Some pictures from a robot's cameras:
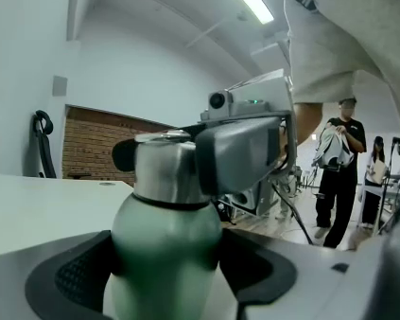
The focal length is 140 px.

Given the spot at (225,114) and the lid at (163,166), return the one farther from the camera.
The spot at (225,114).
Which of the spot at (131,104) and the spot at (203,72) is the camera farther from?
The spot at (203,72).
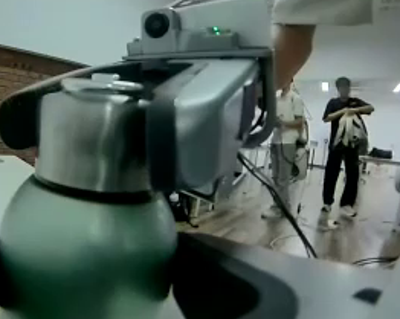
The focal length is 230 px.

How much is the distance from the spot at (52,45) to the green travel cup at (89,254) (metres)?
2.11 metres.
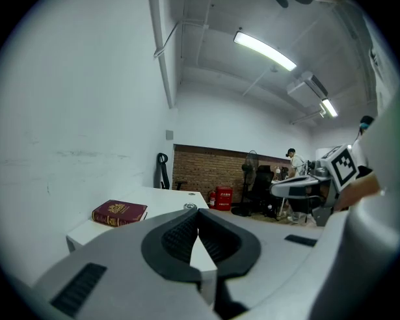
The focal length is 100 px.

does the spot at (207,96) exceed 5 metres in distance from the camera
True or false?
False.
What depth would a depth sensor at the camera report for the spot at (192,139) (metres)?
2.19 metres.
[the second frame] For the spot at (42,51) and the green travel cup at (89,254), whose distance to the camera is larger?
The spot at (42,51).
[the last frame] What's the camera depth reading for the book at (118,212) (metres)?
0.33 metres.
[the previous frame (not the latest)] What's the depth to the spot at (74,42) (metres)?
1.69 metres.
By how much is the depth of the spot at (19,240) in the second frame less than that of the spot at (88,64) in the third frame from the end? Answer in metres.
1.17 metres.
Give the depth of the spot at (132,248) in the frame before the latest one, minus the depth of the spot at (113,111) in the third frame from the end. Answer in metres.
-1.49 metres.
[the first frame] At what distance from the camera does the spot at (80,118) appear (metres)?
1.35 metres.
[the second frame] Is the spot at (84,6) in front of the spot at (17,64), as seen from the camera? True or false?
False.
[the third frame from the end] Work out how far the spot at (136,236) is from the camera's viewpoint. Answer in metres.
0.07 metres.
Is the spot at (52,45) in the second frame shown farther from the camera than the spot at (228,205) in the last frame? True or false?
False.
